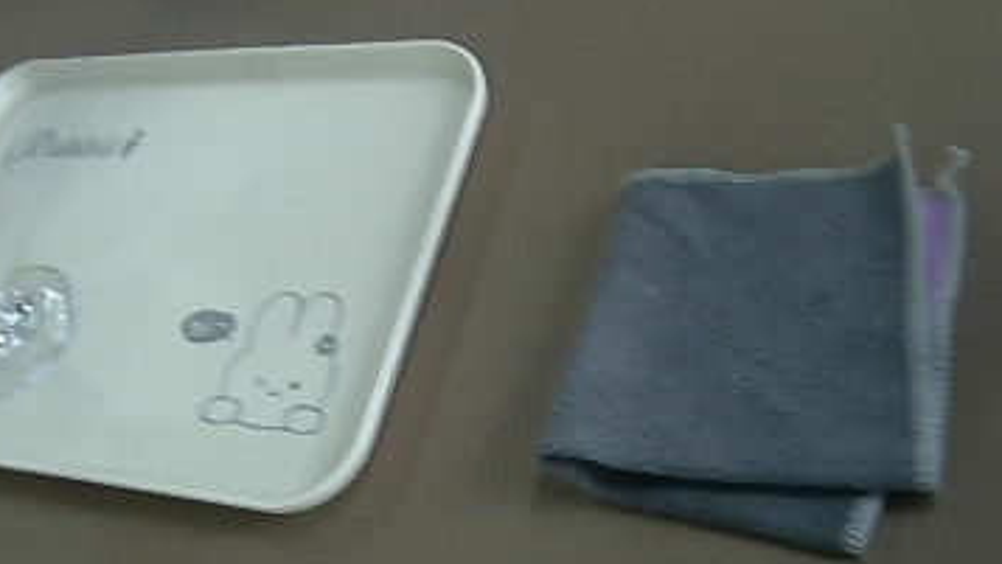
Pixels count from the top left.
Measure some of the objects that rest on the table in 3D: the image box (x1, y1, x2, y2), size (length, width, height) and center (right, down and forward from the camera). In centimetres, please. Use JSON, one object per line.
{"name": "gray cloth", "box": [542, 154, 963, 556], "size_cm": [13.4, 12.2, 1.6], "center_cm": [8.7, 1.9, 43.7]}

